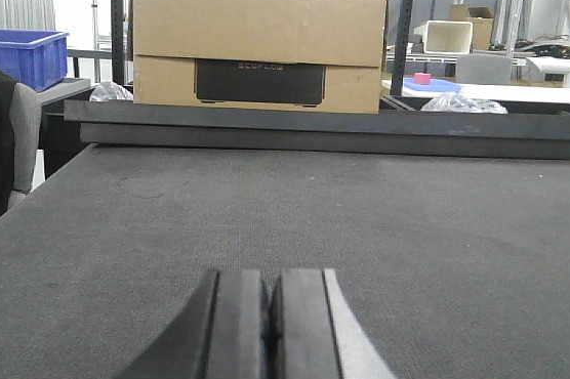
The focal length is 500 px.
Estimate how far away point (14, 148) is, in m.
1.083
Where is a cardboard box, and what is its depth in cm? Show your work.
Position in the image: (257, 49)
Edges: (130, 42), (381, 55)
Size in the image = √((381 − 130)² + (55 − 42)²) = 251 px
Physical size ≈ 46.9 cm
Distance = focal length × physical size ÷ size in the image = 500 × 46.9 ÷ 251 = 93.4 cm
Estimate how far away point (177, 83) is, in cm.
94.4
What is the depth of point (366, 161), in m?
0.878
